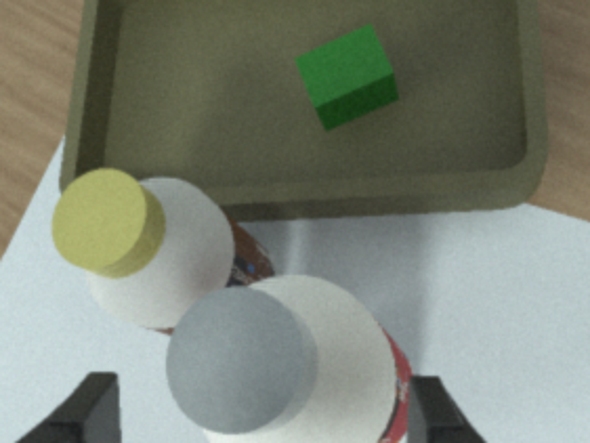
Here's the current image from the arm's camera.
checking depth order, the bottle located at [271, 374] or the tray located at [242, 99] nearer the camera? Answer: the bottle
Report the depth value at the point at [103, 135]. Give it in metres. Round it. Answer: 0.32 m
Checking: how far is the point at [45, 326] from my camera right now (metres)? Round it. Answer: 0.31 m
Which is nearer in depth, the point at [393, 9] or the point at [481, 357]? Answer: the point at [481, 357]
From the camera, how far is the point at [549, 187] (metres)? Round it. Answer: 0.27 m
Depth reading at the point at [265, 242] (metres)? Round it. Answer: 0.29 m
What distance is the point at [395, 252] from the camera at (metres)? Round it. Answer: 0.28 m
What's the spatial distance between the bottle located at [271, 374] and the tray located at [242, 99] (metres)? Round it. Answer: 0.20 m
